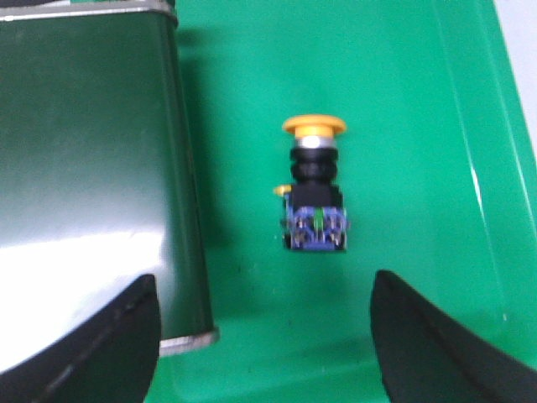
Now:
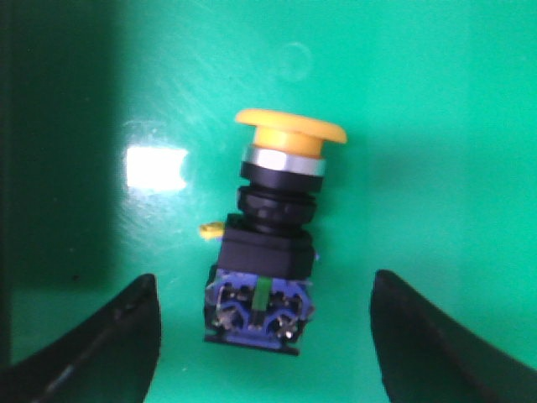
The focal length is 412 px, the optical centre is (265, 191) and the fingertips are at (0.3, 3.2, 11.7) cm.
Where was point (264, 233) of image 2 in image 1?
[313, 184]
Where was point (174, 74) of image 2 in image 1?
[238, 111]
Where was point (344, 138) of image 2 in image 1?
[345, 128]
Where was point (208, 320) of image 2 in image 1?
[291, 240]
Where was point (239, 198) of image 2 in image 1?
[292, 171]
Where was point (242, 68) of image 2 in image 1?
[274, 103]
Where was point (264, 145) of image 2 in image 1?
[304, 135]
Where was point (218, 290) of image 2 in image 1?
[293, 221]
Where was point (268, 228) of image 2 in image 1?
[314, 182]
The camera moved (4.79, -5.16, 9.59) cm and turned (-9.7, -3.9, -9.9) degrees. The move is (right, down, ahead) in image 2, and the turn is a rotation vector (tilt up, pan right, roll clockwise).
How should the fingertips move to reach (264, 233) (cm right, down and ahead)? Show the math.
Match in image 1: (313, 184)
Lens distortion: small
Without the rotation = (313, 184) rotated by (9.7, 3.9, 9.9) degrees = (349, 124)
Shift in y = 124 - 233 = -109 px
Pixels from centre = 124 - 191 = -67 px
Depth = (focal length * move down - pixels from centre * move ahead) / shift = (412 * (-5.16) - (-67) * 9.59) / (-109) = (-2125.92 - (-642.53)) / (-109) = -1483.39 / (-109) = 13.6 cm
Right of the camera = (x - centre x) * depth / focal length = (264 - 265) * 13.6 / 412 = 0.0 cm
Down from the camera = (y - centre y) * depth / focal length = (233 - 191) * 13.6 / 412 = 1.4 cm
Offset = (right, down, depth) - fingertips = (0.0, 1.4, 13.6) - (0.3, 3.2, 11.7) = (-0.3, -1.8, 1.9) cm
Is that point where the fingertips would close? no
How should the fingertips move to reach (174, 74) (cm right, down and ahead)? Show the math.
Match in image 1: (238, 111)
Lens distortion: small
Without the rotation = (238, 111) rotated by (9.7, 3.9, 9.9) degrees = (286, 35)
Shift in x = 286 - 174 = 112 px
Pixels from centre = 286 - 265 = 21 px
Depth = (focal length * move right - pixels from centre * move ahead) / shift = (412 * 4.79 - 21 * 9.59) / 112 = (1973.48 - 201.39) / 112 = 1772.09 / 112 = 15.8 cm
Right of the camera = (x - centre x) * depth / focal length = (174 - 265) * 15.8 / 412 = -3.5 cm
Down from the camera = (y - centre y) * depth / focal length = (74 - 191) * 15.8 / 412 = -4.5 cm
Offset = (right, down, depth) - fingertips = (-3.5, -4.5, 15.8) - (0.3, 3.2, 11.7) = (-3.8, -7.7, 4.1) cm
Is that point where the fingertips would close? no
